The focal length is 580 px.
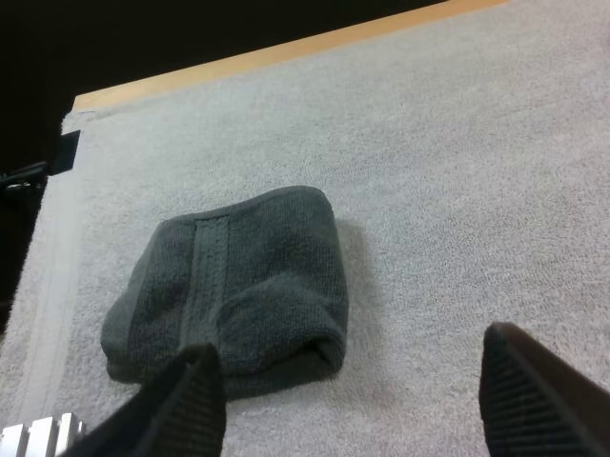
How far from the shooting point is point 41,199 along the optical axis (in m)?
0.53

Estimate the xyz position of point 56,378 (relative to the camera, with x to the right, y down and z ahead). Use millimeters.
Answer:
(-168, 90, 375)

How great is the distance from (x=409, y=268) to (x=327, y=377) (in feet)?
0.30

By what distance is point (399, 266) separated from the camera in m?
0.38

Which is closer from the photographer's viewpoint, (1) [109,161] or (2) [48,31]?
(1) [109,161]

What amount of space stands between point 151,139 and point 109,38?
33.2 cm

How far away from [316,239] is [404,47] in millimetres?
287

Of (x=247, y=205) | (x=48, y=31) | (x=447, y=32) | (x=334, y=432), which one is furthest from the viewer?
(x=48, y=31)

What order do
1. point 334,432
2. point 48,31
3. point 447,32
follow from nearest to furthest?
point 334,432, point 447,32, point 48,31

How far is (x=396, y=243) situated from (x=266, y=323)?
108 millimetres

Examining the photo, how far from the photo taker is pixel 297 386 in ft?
1.09

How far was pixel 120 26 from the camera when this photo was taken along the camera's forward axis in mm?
801

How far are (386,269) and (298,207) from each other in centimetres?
7.5

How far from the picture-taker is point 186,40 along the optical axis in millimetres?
763

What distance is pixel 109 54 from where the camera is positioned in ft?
2.63

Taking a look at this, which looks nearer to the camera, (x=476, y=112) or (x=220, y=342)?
(x=220, y=342)

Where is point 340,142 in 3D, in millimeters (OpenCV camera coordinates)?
(19, -82, 491)

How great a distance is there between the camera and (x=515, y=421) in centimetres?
9.1

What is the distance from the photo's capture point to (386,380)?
12.78 inches

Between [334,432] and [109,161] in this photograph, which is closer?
[334,432]

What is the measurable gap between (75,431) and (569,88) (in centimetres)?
44.0

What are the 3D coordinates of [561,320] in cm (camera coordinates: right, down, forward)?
(13.7, 4.6, 32.9)

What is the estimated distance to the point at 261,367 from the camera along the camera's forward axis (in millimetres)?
340
